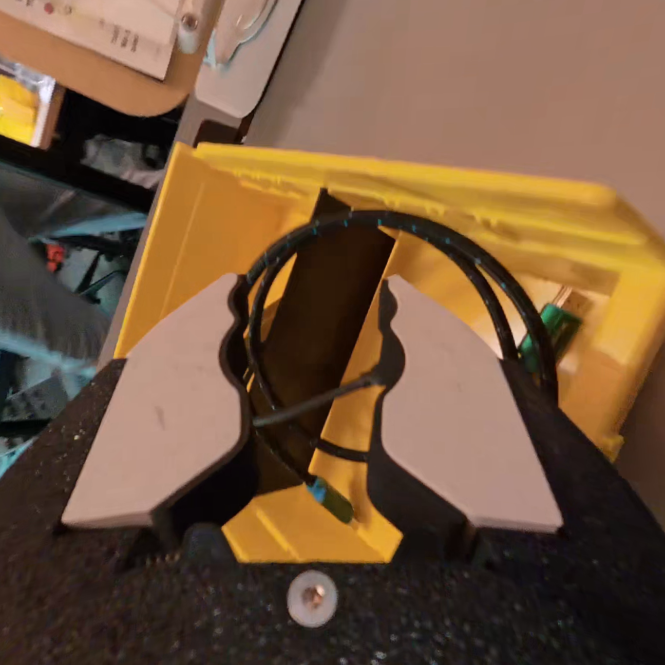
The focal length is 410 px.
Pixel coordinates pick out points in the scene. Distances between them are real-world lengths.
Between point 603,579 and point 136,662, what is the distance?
58 millimetres

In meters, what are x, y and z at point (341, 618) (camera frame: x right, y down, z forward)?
(0.001, 0.033, 0.049)

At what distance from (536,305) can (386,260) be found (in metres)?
0.096

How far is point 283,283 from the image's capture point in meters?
0.326

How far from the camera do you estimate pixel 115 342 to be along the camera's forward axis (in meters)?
0.590

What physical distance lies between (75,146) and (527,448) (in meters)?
1.721

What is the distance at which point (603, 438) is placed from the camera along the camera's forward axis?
14.9cm

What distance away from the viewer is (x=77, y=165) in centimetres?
66.9

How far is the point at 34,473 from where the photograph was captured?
66 millimetres

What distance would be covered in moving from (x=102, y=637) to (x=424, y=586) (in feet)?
0.122

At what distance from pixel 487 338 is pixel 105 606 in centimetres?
21.4

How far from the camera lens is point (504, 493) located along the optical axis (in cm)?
6.7

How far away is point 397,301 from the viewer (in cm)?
11.2

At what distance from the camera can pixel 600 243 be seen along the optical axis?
0.135 metres

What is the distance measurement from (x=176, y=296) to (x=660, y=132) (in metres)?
0.312

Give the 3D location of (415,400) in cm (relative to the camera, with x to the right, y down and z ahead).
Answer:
(1.6, 1.3, 8.2)

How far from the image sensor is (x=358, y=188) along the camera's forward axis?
19.8cm

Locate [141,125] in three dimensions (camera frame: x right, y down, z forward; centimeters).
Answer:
(-84.5, -92.2, 174.8)
